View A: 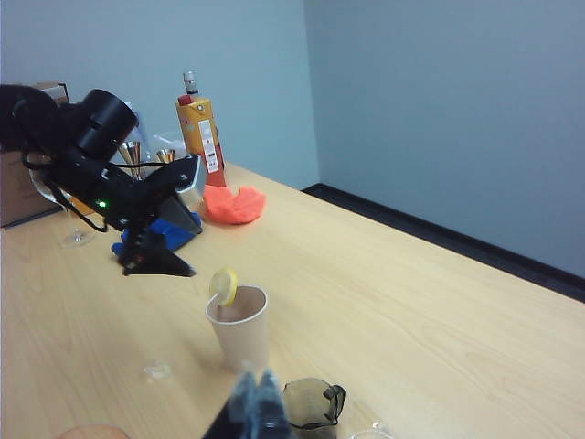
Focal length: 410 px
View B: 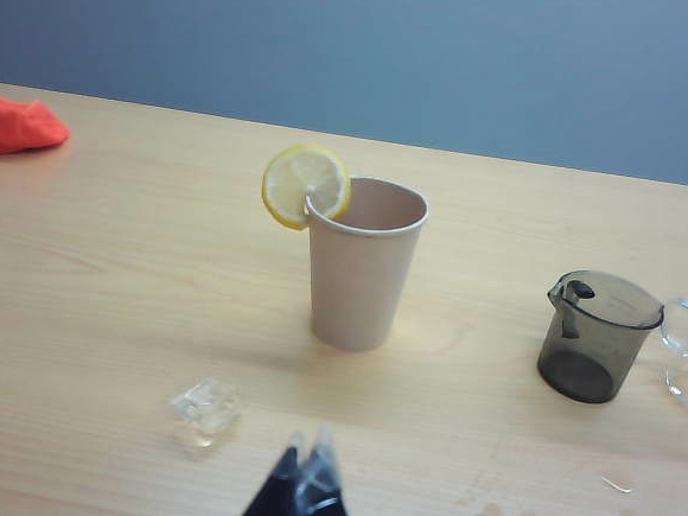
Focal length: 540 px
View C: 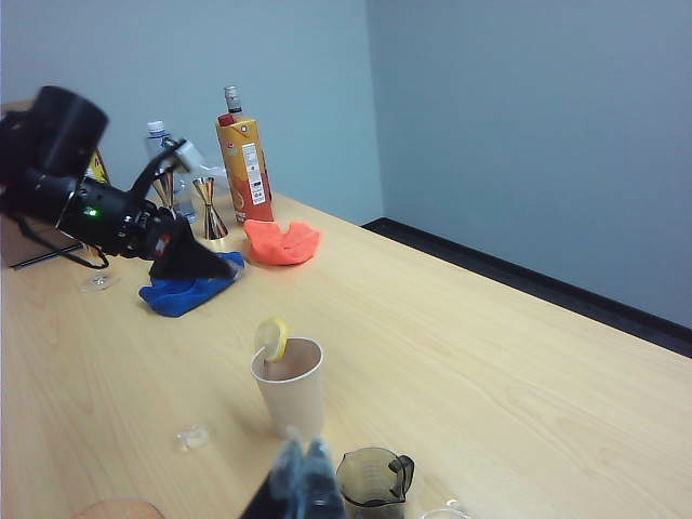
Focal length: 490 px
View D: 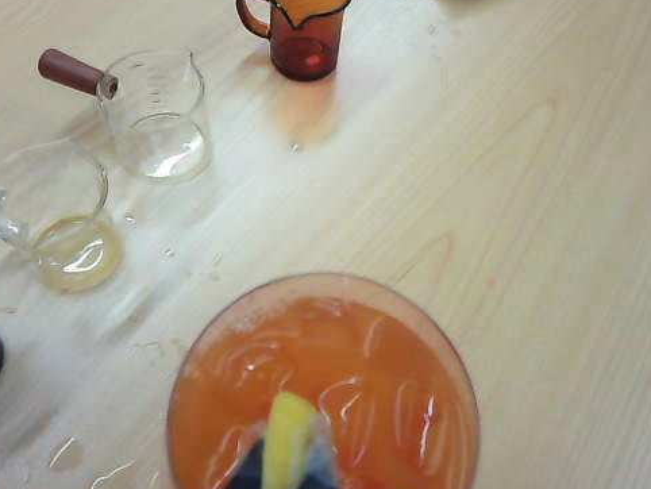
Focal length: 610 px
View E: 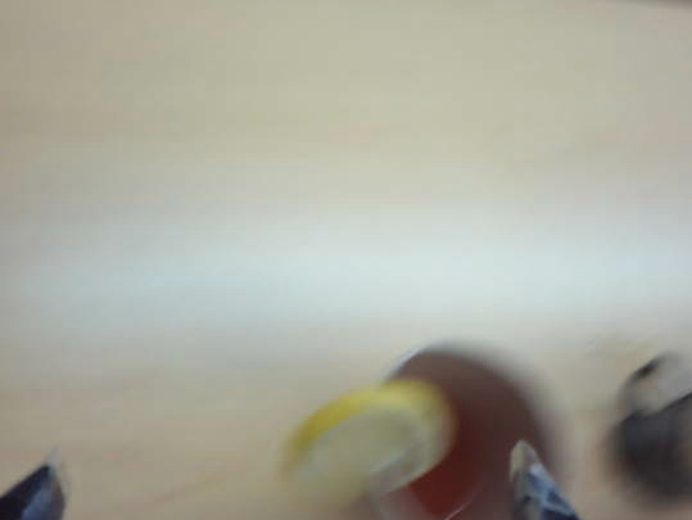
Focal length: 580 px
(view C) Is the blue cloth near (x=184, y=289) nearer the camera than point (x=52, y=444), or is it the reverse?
point (x=52, y=444)

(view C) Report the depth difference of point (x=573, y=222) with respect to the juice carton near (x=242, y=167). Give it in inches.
~35.4 inches

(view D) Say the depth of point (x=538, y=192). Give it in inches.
~16.1 inches

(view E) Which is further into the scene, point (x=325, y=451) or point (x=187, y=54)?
point (x=187, y=54)

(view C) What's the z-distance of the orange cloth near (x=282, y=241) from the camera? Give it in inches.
~37.2 inches

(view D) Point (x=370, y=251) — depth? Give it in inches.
~14.8 inches

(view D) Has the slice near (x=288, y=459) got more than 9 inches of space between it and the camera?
no

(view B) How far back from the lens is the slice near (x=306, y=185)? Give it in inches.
~12.4 inches

